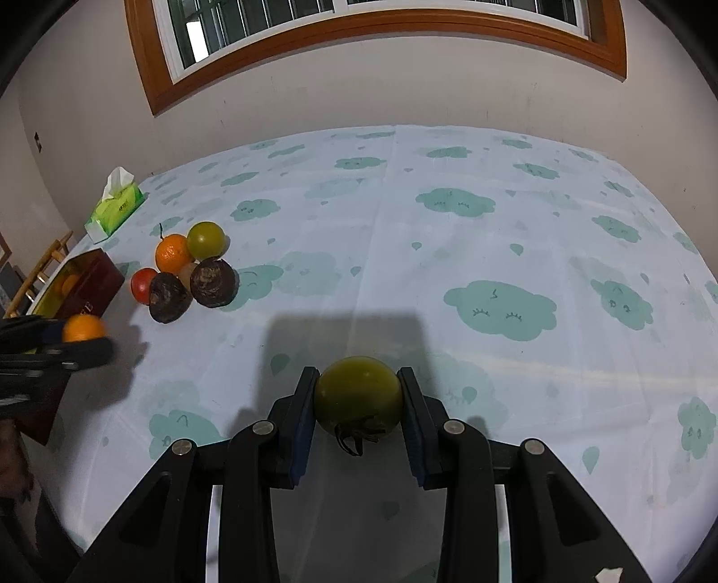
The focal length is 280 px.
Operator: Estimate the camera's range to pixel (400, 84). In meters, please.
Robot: 0.511 m
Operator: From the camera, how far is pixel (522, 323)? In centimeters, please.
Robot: 13.7 cm
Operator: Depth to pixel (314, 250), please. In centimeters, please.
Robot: 20.5 cm
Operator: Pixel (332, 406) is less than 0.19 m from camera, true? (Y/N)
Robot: Y
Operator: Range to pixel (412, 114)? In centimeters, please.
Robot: 56.4 cm
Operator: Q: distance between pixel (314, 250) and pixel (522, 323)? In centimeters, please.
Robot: 15.2 cm
